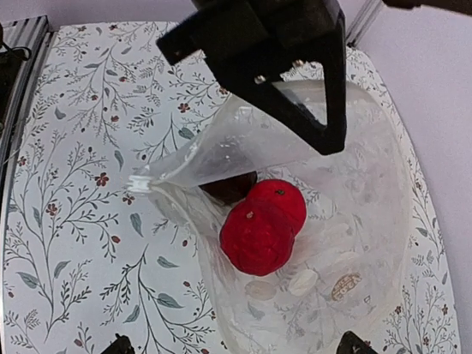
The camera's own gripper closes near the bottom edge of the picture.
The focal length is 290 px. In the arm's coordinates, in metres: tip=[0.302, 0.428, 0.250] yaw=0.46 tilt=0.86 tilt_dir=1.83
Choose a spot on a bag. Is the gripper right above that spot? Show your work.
Bag: at (334, 255)
Spot straight below the gripper: (187, 327)
Error right in the picture ≈ 0.191 m
Error up in the picture ≈ 0.086 m
Picture right, in the arm's axes = (cos(yaw), sin(yaw)) = (cos(0.46), sin(0.46)) = (0.896, 0.444)
Picture up, in the arm's axes = (-sin(yaw), cos(yaw)) = (-0.444, 0.896)
Move = error right * picture right + error up * picture up = 0.191 * (0.896, 0.444) + 0.086 * (-0.444, 0.896) = (0.133, 0.162) m
Target = tip + move = (0.302, 0.428) + (0.133, 0.162) = (0.435, 0.590) m
Distance to move = sqrt(0.133^2 + 0.162^2) = 0.210 m
Lined up (within 0.02 m)? 0.210 >= 0.02, so no
